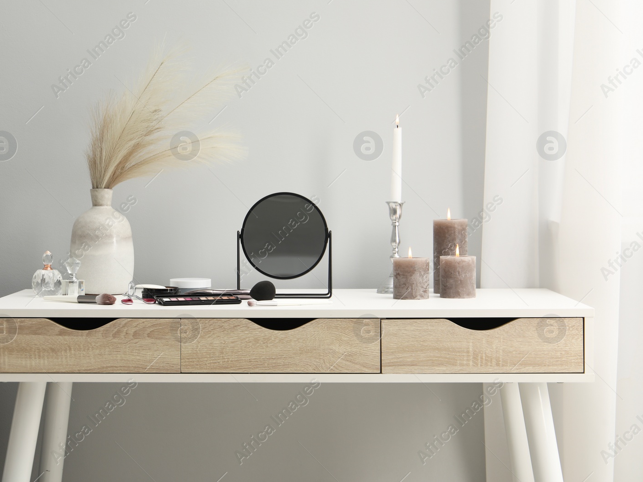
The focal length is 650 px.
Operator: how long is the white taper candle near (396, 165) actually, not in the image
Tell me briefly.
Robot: Roughly 0.6 ft at its longest.
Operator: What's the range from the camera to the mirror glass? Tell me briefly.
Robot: Somewhere near 4.1 ft.
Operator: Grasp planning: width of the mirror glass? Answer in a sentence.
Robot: That'd be about 0.5 ft.
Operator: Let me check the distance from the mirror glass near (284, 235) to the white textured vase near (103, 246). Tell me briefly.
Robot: Estimated: 1.1 ft.
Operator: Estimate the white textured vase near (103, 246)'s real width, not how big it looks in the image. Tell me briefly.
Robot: Close to 0.4 ft.
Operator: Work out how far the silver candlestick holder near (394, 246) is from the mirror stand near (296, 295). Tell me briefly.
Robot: Somewhere around 0.8 ft.
